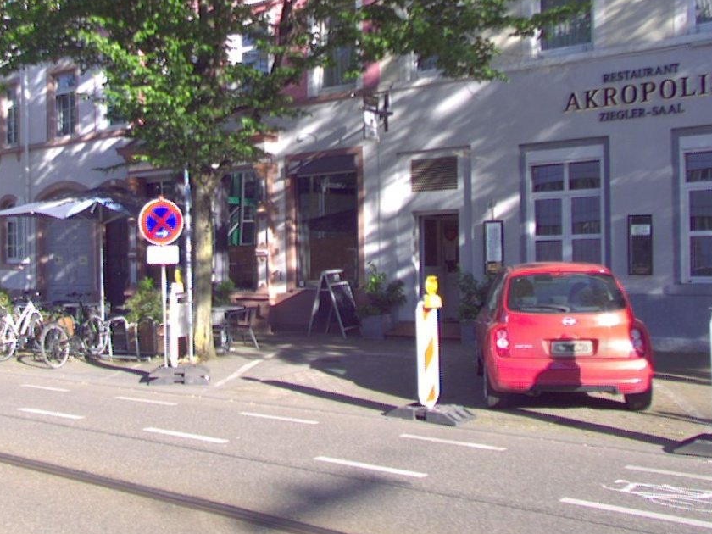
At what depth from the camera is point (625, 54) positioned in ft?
47.0

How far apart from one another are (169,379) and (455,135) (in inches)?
298

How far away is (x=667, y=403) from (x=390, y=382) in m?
2.90

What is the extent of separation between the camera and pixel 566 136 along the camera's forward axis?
49.0 ft

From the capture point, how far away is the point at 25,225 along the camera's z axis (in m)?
22.8

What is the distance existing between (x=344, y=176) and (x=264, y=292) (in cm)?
602

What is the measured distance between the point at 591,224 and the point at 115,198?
796cm

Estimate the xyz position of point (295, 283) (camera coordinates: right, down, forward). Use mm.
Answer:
(-1311, 345, 17821)

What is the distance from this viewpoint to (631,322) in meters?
8.90

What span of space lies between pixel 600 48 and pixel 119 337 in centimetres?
939

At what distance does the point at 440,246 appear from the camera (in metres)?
18.8

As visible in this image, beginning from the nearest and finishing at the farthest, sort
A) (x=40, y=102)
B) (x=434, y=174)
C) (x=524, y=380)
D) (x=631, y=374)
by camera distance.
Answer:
(x=631, y=374)
(x=524, y=380)
(x=434, y=174)
(x=40, y=102)

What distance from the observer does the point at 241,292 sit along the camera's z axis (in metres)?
18.3

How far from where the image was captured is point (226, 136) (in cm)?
1289

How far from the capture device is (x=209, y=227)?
13.3 metres

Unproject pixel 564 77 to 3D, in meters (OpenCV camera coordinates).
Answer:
(3.42, -3.08, 14.83)

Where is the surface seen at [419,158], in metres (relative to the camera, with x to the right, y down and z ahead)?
(1.15, -1.99, 16.40)

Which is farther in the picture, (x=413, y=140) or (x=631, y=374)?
(x=413, y=140)

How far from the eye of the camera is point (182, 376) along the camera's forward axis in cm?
1078

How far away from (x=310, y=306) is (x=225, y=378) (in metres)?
7.09

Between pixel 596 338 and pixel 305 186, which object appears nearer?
pixel 596 338

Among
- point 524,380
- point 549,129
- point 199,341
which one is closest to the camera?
point 524,380

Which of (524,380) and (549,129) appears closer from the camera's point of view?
(524,380)
